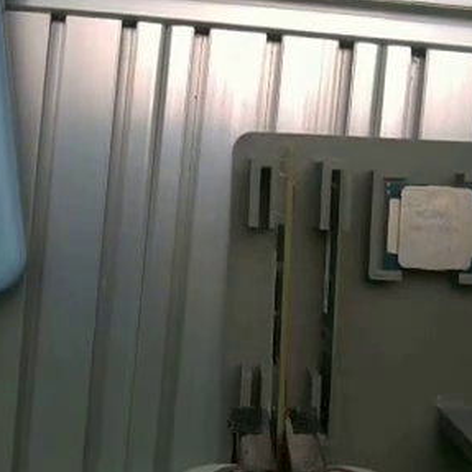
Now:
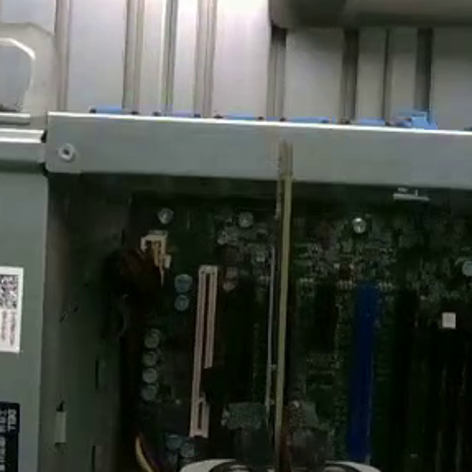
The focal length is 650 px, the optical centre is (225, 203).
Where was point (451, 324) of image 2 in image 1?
out of view
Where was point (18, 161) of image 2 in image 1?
out of view
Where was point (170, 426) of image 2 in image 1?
out of view
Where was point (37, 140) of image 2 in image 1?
out of view
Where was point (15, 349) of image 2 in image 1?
out of view
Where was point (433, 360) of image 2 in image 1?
out of view
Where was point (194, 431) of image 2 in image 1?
out of view
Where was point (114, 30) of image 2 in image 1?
out of view
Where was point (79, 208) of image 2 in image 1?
out of view
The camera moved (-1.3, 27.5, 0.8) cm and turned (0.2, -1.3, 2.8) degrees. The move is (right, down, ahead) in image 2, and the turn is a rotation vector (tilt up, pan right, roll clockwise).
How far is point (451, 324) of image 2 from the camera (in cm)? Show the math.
In image 1: out of view, so can't triangulate
Estimated depth ~ 31.7 cm
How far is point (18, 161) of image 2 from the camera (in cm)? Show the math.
In image 1: out of view, so can't triangulate
Estimated depth ~ 19.1 cm
